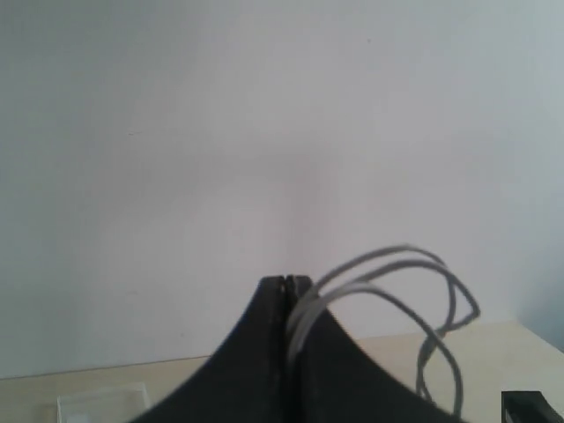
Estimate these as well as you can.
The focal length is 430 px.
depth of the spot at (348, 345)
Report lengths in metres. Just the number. 0.081
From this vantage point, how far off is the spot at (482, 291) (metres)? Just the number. 0.912
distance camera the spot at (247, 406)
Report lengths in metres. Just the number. 0.062
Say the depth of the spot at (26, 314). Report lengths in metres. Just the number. 0.575
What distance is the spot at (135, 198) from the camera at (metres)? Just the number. 0.575
